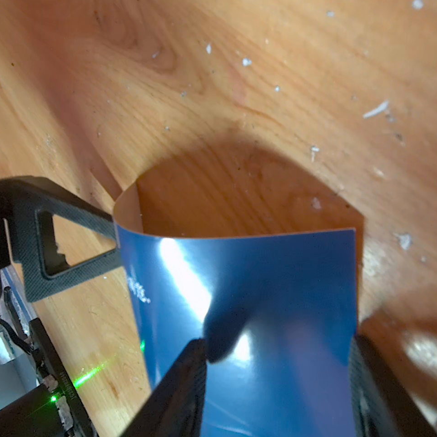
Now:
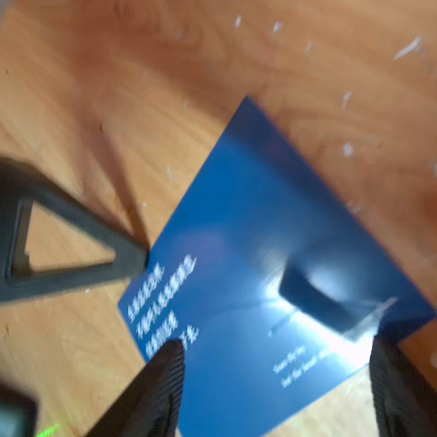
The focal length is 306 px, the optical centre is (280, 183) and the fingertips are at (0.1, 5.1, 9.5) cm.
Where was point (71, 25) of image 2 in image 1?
[57, 26]
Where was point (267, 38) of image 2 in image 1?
[237, 72]
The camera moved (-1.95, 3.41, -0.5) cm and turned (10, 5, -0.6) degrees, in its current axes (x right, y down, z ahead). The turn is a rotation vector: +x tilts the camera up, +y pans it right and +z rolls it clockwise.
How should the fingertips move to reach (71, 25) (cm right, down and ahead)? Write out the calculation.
Same point in image 1: (57, 26)
Lens distortion: small
With the camera's turn undone = (57, 26) rotated by (-10, -5, 0.6) degrees = (33, 78)
Shift in y = 78 - 25 = 53 px
Pixels from centre = 78 - 183 = -105 px
Depth = (focal length * move down - pixels from centre * move ahead) / shift = (306 * 3.41 - (-105) * (-0.5)) / 53 = (1043.46 - 52.5) / 53 = 990.96 / 53 = 18.7 cm
Right of the camera ≈ -12.8 cm
Down from the camera ≈ -9.0 cm
Offset = (right, down, depth) - fingertips = (-12.8, -9.0, 18.7) - (0.1, 5.1, 9.5) = (-12.9, -14.1, 9.2) cm
Between the fingers? no
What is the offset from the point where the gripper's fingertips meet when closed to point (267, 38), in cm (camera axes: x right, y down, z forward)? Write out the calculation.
Same point in image 1: (237, 72)
Lens distortion: small
With the camera's turn undone = (237, 72) rotated by (-10, -5, 0.6) degrees = (213, 128)
Shift in y = 128 - 38 = 90 px
Pixels from centre = 128 - 183 = -55 px
Depth = (focal length * move down - pixels from centre * move ahead) / shift = (306 * 3.41 - (-55) * (-0.5)) / 90 = (1043.46 - 27.5) / 90 = 1015.96 / 90 = 11.3 cm
Right of the camera ≈ -0.5 cm
Down from the camera ≈ -4.9 cm
Offset = (right, down, depth) - fingertips = (-0.5, -4.9, 11.3) - (0.1, 5.1, 9.5) = (-0.6, -10.0, 1.8) cm
Between the fingers? no
